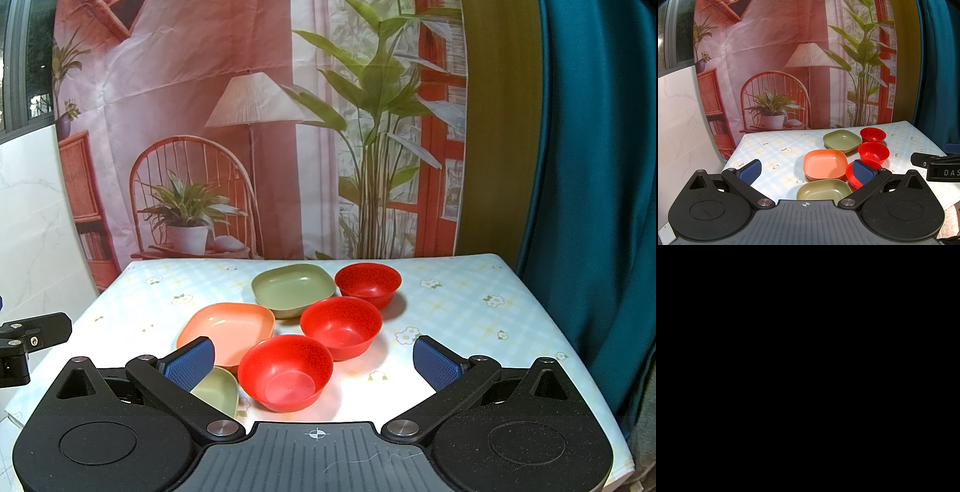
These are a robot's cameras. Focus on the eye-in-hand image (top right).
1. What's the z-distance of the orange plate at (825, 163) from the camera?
That's 49.0 cm.
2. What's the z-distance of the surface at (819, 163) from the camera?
That's 49.1 cm.
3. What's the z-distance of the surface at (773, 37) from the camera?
That's 60.1 cm.
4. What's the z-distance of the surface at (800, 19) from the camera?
That's 55.2 cm.
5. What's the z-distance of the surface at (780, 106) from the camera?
That's 77.6 cm.
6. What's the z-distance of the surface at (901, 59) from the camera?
That's 60.7 cm.
